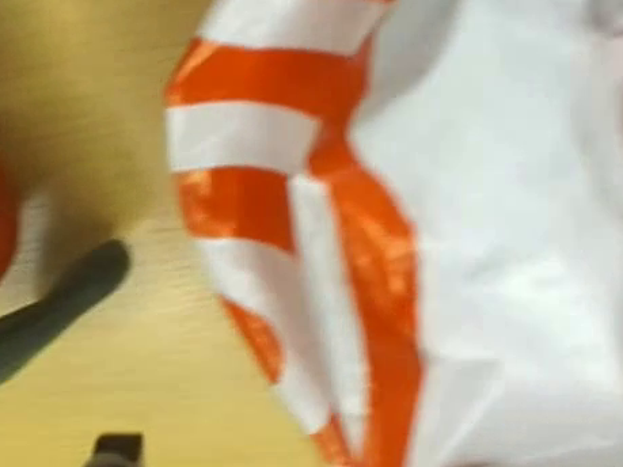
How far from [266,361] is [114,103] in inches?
4.10

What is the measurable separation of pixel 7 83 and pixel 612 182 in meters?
0.204

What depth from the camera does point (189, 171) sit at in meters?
0.298

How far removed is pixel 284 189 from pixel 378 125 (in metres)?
0.061

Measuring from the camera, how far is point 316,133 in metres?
0.285

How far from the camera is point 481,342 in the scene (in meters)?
0.287

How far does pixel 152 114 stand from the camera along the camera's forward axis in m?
0.350

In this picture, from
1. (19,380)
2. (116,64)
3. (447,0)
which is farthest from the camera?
(19,380)

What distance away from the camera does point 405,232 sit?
27.0cm

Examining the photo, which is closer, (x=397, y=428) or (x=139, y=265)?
(x=397, y=428)

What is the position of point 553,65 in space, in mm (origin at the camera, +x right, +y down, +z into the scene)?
(52, -36, 226)

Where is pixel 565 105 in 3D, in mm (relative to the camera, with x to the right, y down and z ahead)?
(56, -28, 232)

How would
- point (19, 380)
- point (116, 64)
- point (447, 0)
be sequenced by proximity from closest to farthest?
point (447, 0)
point (116, 64)
point (19, 380)

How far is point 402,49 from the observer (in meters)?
0.243

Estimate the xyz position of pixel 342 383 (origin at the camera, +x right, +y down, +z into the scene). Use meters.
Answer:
(0.009, 0.045, 0.296)

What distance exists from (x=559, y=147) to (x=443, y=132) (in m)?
0.027

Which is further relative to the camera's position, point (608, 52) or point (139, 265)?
point (139, 265)

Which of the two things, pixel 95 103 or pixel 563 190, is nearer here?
pixel 563 190

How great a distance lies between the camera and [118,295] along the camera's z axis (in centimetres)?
40.0

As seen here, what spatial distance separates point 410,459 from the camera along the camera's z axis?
30.1 centimetres

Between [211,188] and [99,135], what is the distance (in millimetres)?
74

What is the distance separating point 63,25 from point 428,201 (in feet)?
0.477

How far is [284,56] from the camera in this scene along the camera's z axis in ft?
0.917
